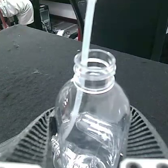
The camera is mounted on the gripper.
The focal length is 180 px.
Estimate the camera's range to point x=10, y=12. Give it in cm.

around 162.8 centimetres

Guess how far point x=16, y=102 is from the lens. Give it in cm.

around 38.6 centimetres

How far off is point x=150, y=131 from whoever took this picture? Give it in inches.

around 3.9 inches

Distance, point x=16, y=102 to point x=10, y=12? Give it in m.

around 1.499 metres

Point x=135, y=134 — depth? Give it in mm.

around 99 millimetres

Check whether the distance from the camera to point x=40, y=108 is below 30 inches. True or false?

true

